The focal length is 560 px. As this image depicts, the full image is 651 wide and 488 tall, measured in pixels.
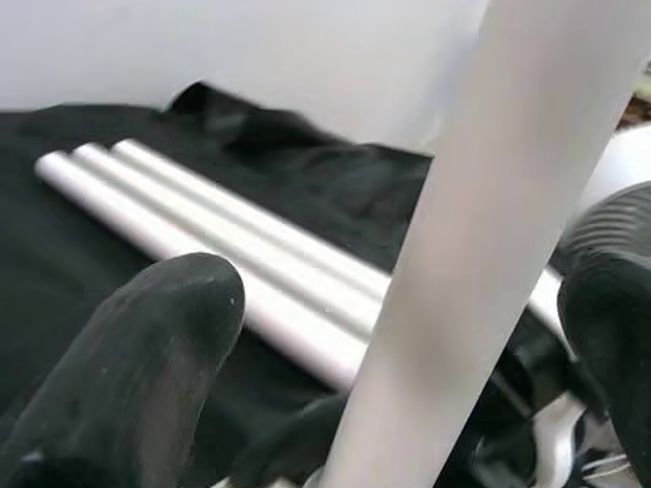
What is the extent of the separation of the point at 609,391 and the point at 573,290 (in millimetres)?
19

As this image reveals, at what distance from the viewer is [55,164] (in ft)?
1.76

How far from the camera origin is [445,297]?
0.12 metres

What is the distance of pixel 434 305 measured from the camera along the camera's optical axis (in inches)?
5.01

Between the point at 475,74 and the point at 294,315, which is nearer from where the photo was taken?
the point at 475,74

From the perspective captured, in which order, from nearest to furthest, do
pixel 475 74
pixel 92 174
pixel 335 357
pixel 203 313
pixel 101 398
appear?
pixel 101 398, pixel 203 313, pixel 475 74, pixel 335 357, pixel 92 174

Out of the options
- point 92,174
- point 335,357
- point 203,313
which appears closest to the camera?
point 203,313

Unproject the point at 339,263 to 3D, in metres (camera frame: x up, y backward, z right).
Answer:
(-0.018, -0.511, 0.015)

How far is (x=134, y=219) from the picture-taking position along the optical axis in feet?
1.64

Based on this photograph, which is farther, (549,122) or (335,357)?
(335,357)

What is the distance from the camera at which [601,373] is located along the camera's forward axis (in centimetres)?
8.9

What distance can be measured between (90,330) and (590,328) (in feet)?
0.25

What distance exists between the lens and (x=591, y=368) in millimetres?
93

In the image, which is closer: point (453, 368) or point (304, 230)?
point (453, 368)

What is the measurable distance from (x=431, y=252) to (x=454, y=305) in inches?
0.58

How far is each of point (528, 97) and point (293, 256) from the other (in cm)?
41.6

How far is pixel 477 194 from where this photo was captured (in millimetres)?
109

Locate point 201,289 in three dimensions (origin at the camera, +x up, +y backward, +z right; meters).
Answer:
(-0.007, -0.086, -0.019)

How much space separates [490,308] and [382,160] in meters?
0.71

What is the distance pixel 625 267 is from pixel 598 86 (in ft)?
0.12

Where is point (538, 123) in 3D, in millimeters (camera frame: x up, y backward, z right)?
(22, -100, 39)

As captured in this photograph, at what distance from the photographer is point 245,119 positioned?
2.644ft

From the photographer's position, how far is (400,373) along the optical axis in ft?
0.44
